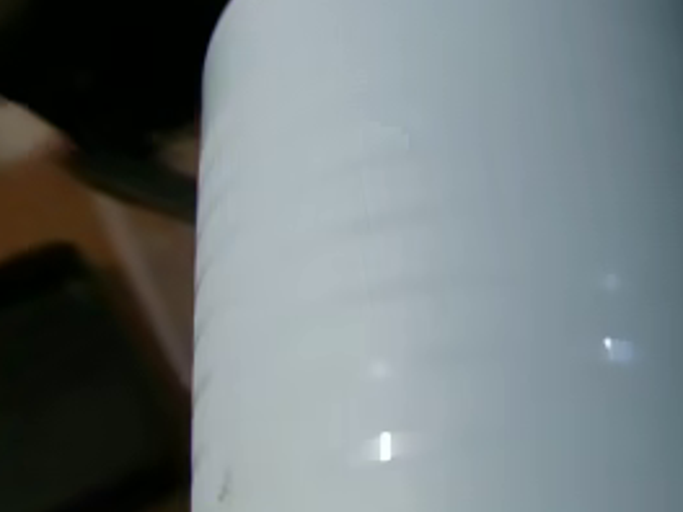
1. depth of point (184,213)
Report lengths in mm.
220 mm.
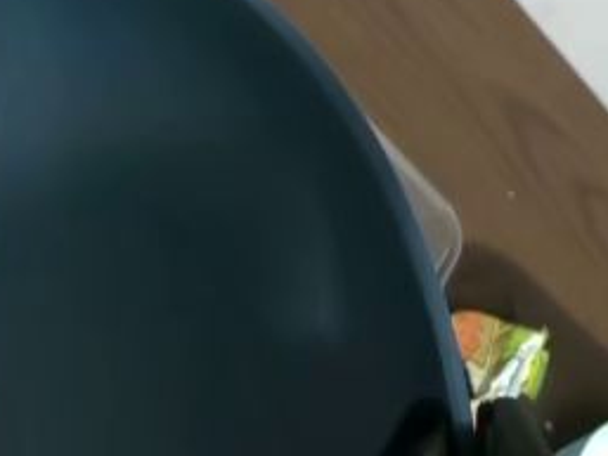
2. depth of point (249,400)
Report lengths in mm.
140 mm.
